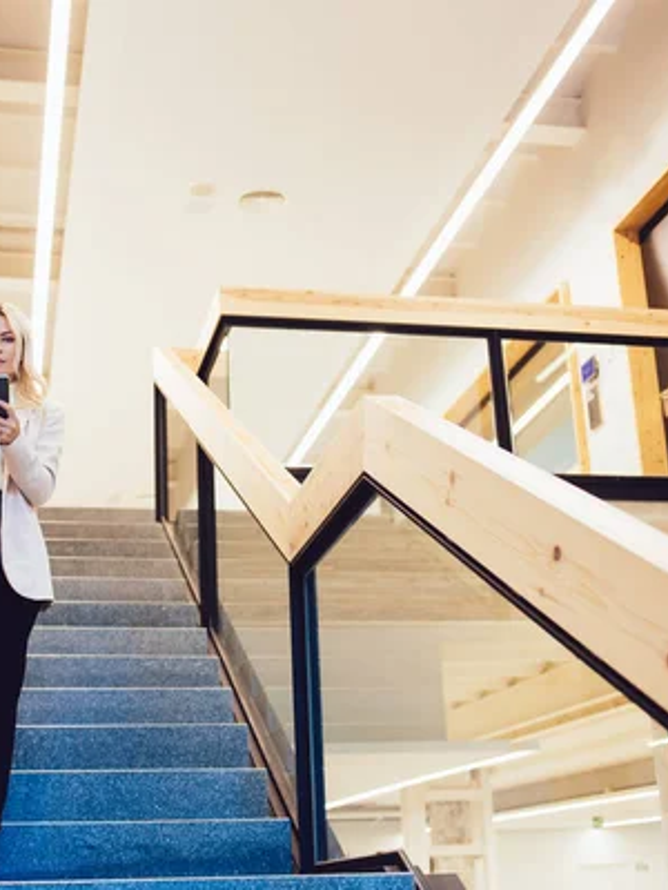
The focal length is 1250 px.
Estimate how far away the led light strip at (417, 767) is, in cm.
219.4
